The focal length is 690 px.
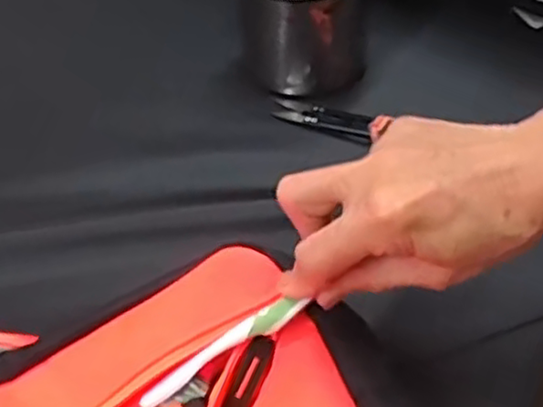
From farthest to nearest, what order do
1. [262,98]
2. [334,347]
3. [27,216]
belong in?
[262,98] > [27,216] > [334,347]

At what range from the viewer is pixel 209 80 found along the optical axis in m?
0.551

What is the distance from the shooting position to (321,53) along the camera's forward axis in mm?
519

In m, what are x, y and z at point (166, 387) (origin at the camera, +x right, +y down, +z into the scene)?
(-0.052, 0.091, 0.350)

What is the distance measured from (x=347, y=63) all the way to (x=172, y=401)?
0.298 metres

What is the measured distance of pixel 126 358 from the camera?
36.2cm

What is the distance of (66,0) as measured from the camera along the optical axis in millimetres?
628

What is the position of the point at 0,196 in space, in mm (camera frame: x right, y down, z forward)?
(-185, -5, 486)

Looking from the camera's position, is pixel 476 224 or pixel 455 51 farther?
pixel 455 51

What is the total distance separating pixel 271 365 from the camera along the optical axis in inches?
13.85

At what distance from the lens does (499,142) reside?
30.4cm

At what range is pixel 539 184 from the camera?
0.940 feet

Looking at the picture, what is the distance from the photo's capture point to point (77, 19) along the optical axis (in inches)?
24.23

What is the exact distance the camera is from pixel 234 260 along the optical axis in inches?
14.43

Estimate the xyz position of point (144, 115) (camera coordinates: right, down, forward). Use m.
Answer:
(-0.095, -0.066, 0.526)

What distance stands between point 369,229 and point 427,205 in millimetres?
26

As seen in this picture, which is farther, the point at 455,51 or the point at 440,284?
the point at 455,51

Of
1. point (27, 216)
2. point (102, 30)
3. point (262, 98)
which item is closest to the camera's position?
point (27, 216)

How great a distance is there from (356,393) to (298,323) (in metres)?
0.046

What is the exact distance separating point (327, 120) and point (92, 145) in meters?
0.172

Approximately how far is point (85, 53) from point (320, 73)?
20.7 cm

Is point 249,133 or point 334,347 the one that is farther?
point 249,133

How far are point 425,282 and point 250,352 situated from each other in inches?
3.89
